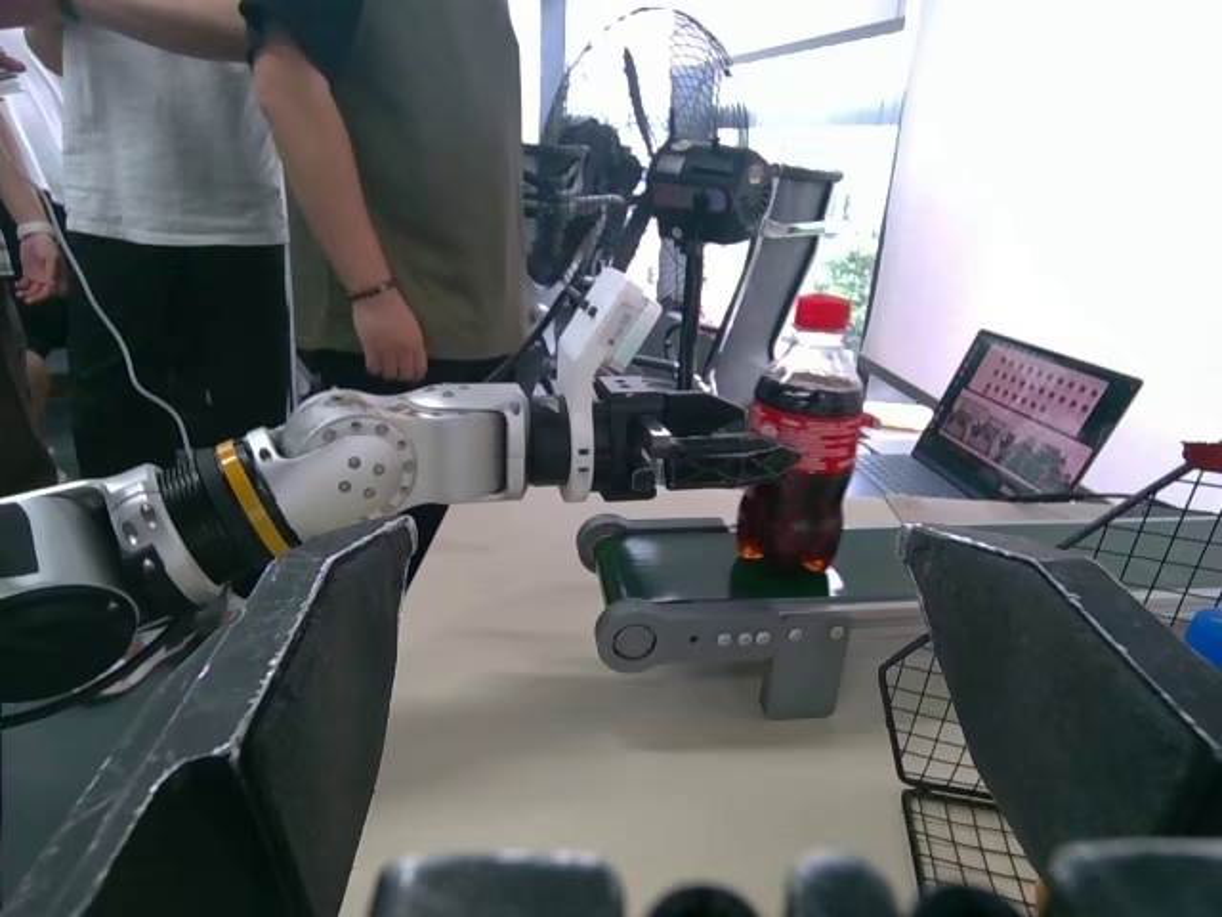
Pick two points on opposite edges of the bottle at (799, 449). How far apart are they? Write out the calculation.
Actual size: about 15.6 cm
Edges: (778, 572), (827, 295)
Size in the image = sqrt((827 - 778)^2 + (572 - 295)^2) = 281 px
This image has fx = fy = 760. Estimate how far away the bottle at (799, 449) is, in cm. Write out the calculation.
Depth = focal length * actual size / size in the image = 760 * 15.6 / 281 = 42.2 cm
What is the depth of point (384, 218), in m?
0.920
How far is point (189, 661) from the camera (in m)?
0.065
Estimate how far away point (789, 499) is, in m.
0.411
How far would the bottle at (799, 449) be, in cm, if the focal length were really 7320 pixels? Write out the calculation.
Depth = focal length * actual size / size in the image = 7320 * 15.6 / 281 = 406.4 cm
